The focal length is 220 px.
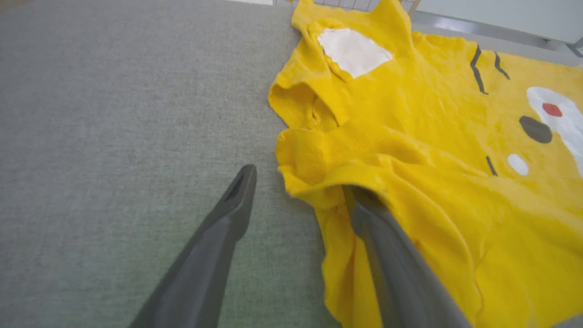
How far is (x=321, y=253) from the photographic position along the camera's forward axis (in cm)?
11.2

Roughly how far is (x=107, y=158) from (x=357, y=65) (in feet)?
0.61

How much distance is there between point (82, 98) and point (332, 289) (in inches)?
7.46

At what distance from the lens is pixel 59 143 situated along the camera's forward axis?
0.407 feet

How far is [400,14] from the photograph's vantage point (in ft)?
0.74

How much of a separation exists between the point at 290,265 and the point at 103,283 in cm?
8.5

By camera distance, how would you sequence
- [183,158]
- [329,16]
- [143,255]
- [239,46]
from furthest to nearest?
1. [329,16]
2. [239,46]
3. [183,158]
4. [143,255]

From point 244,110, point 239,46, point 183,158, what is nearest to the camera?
point 183,158

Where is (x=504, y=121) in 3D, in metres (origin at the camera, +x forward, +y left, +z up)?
(0.180, -0.180, 0.029)

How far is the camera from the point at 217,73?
0.535ft

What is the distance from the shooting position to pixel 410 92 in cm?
17.6

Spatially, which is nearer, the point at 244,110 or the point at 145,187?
the point at 145,187

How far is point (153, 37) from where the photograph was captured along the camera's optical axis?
177mm

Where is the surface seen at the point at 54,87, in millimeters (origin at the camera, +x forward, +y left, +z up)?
(144, 162, 47)

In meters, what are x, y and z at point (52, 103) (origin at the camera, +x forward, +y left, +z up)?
(0.137, 0.155, 0.034)

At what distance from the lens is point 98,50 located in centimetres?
16.5

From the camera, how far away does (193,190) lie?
119 millimetres

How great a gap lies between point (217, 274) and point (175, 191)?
0.07 meters

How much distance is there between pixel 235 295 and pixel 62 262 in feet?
0.27

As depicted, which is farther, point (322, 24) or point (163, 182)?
point (322, 24)

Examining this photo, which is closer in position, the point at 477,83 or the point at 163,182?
the point at 163,182

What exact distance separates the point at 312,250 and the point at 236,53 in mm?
157

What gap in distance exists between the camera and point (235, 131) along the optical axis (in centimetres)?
14.0
